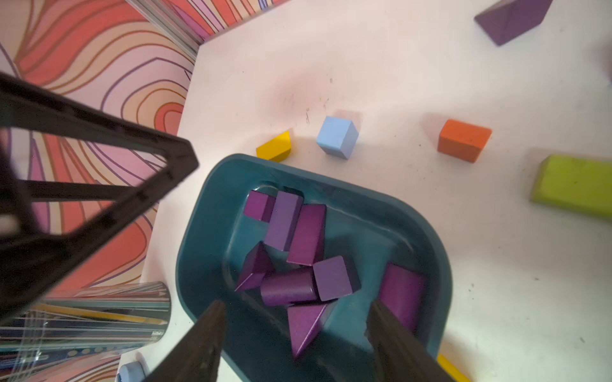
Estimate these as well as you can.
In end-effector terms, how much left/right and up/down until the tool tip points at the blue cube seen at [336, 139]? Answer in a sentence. Aligning the claw with the blue cube seen at [336, 139] in the tool frame takes 1.6 inches to the right and 1.3 inches up.
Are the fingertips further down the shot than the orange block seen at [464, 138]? Yes.
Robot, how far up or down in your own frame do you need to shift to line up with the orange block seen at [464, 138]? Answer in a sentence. The TCP, moving up or down in the tool frame to center on the orange block seen at [464, 138], needs to go 1.9 inches up.
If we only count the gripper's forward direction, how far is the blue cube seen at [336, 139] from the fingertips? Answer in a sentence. For the fingertips to be even with the blue cube seen at [336, 139], the arm must advance 6.2 inches.
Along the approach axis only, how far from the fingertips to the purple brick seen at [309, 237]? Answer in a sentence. Measured along the approach axis, the fingertips are short of the purple brick seen at [309, 237] by 4.5 inches.
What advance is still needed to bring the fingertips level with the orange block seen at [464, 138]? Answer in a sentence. Along the gripper's pointing direction, the orange block seen at [464, 138] lies ahead of the fingertips by 4.0 inches.
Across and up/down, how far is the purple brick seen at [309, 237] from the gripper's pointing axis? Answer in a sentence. To center the purple brick seen at [309, 237] on the tool axis, the gripper moves 0.5 inches to the right and 2.0 inches down.
